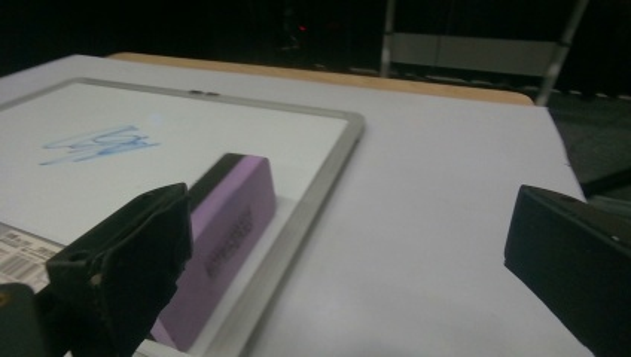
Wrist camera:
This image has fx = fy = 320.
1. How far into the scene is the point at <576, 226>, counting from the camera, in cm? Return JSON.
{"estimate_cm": 6.7}
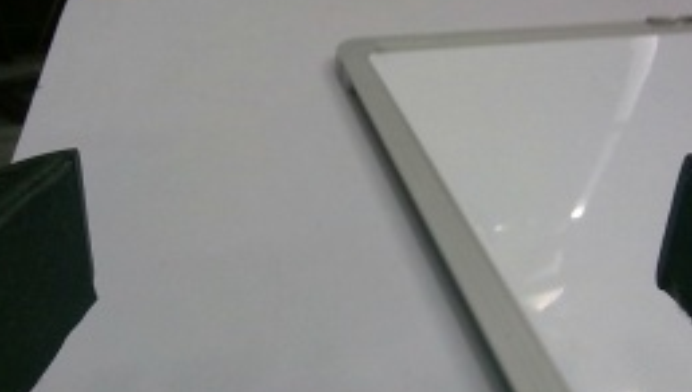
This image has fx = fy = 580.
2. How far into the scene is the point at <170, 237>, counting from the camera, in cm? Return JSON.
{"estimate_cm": 23.2}
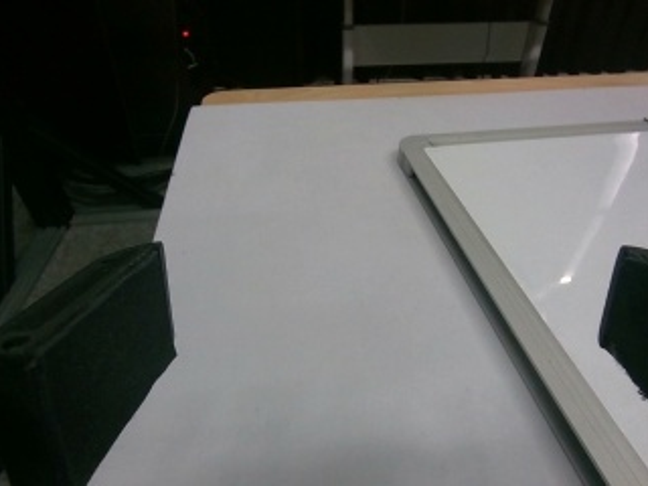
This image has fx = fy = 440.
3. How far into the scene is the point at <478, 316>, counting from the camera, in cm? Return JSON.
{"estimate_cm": 20.8}
